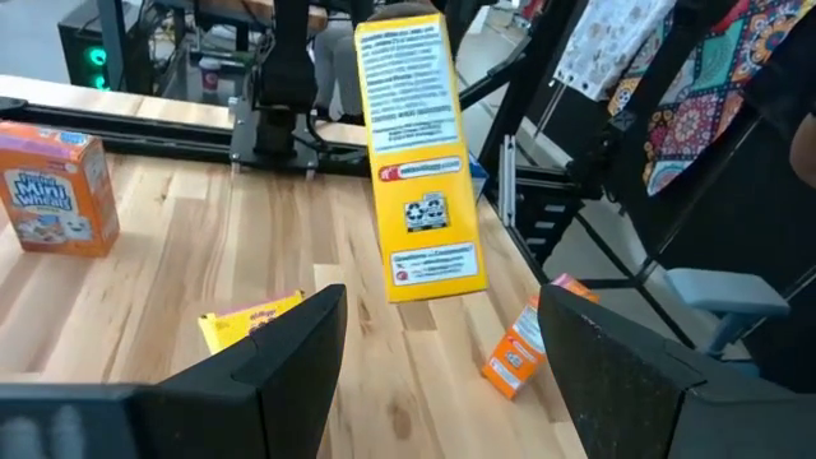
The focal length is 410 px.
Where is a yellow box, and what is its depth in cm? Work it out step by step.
Location: (417, 148)
Opposite edges: (370, 164), (466, 151)
Size in the image = sqrt((466 - 370)**2 + (164 - 151)**2) = 97 px
Physical size ~ 4.0 cm
Depth = focal length * physical size / size in the image = 410 * 4.0 / 97 = 16.9 cm
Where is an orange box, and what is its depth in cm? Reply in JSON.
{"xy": [55, 189], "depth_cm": 36.7}
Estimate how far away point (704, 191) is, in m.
2.177
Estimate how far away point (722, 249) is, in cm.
206.1
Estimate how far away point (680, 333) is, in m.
2.061
